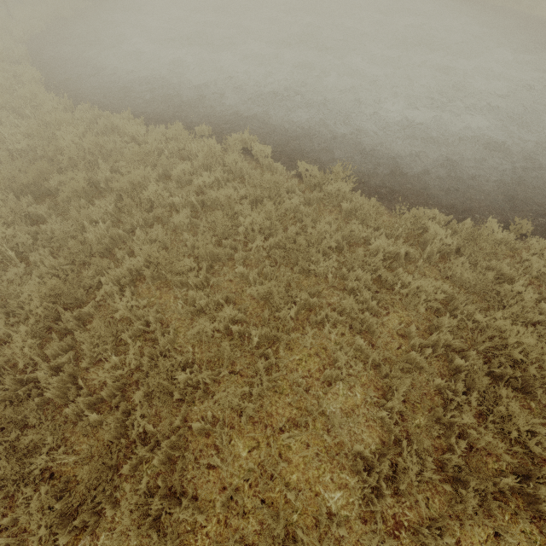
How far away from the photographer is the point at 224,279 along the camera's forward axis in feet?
15.7

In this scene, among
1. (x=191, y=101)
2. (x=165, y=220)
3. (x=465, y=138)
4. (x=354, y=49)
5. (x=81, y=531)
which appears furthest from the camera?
(x=354, y=49)

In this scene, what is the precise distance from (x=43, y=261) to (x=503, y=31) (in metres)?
19.6

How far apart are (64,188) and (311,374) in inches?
232

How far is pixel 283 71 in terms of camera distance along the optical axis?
33.5 ft

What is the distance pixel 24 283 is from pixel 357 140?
7.93 metres

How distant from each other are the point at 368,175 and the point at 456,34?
39.0 feet

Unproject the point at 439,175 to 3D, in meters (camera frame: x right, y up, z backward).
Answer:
(3.95, 2.31, -6.46)

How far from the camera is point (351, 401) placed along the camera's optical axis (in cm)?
364

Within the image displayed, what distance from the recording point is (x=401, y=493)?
2.96 metres

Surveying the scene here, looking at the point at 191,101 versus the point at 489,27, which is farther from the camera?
the point at 489,27

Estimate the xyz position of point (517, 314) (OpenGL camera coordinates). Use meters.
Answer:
(3.69, -0.63, -4.12)

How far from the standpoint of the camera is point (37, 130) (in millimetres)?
6703

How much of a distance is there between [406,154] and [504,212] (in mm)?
2601

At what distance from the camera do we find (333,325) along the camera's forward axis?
4.26 meters

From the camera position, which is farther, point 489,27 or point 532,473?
point 489,27

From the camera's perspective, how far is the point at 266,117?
8117mm

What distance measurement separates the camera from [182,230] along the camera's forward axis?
5445mm

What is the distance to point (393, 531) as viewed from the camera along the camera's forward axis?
2.91 meters

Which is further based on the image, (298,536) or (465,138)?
(465,138)

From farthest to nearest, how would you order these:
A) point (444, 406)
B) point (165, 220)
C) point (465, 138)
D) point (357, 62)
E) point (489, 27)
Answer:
point (489, 27)
point (357, 62)
point (465, 138)
point (165, 220)
point (444, 406)

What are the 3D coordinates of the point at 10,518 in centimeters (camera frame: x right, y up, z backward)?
(-280, -261, -291)

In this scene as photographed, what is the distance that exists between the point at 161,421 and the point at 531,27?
20.9 m
